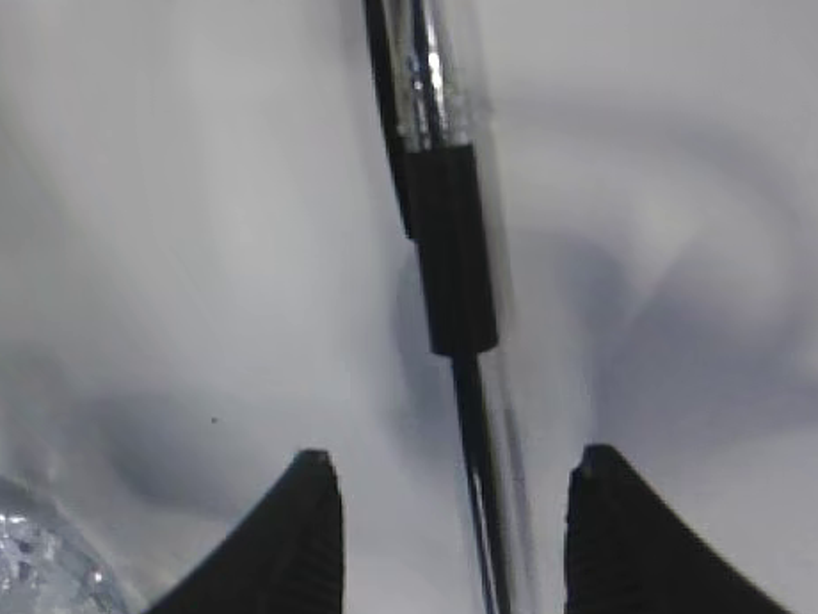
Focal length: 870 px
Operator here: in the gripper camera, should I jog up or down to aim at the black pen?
Up
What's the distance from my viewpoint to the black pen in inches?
About 4.8 inches
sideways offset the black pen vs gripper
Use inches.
0.1 inches left
